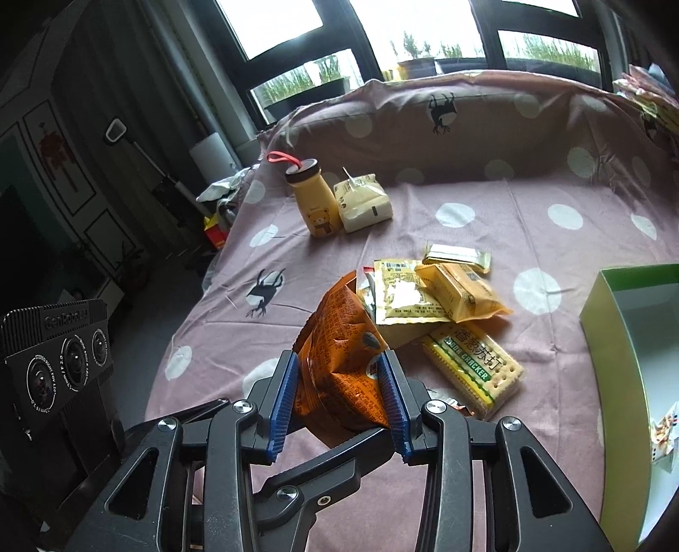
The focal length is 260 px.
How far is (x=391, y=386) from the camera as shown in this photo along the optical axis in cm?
9.1

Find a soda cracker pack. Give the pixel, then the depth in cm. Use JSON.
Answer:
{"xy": [475, 365], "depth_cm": 21.1}

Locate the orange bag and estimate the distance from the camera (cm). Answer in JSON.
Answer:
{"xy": [344, 365], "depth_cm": 10.5}

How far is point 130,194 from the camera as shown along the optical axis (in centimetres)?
146.7

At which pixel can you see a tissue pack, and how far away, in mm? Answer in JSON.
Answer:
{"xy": [365, 204], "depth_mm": 422}

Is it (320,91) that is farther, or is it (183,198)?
(183,198)

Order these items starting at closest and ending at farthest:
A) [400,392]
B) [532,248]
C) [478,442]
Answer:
[478,442] → [400,392] → [532,248]

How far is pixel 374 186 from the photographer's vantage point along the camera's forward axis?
1.445 ft

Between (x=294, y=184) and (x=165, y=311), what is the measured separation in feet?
4.777

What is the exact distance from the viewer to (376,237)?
1.378ft

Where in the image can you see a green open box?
(628, 382)

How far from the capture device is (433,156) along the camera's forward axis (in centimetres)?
49.0

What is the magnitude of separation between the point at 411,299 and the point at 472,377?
0.103m

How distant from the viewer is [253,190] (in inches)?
24.94

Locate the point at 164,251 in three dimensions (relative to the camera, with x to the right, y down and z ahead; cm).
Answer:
(-152.8, -34.2, 193.7)

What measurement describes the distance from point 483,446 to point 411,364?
20.0 cm

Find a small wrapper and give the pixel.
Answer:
[664, 437]

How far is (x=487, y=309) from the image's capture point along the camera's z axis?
231mm

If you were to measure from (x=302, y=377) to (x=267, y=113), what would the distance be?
4.915 feet

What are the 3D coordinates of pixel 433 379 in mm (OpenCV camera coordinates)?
(95, 88, 236)

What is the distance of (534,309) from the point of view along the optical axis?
234mm

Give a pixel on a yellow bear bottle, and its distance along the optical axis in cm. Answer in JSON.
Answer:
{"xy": [316, 200], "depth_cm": 43.0}

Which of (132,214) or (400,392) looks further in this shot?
(132,214)
